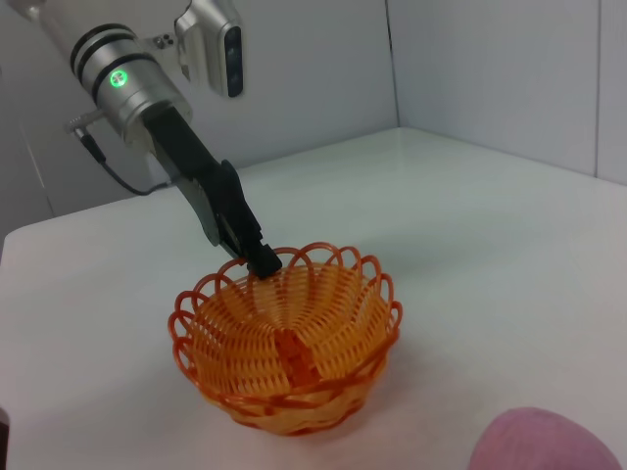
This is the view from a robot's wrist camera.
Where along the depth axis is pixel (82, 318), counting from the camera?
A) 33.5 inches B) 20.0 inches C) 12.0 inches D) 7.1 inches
B
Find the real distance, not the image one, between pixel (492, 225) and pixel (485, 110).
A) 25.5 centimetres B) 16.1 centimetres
A
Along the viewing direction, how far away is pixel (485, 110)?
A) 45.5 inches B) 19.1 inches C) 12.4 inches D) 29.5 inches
D
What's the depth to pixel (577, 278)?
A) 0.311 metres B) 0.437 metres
B
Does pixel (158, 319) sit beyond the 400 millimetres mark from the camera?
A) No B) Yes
B
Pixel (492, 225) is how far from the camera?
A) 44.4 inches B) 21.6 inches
B
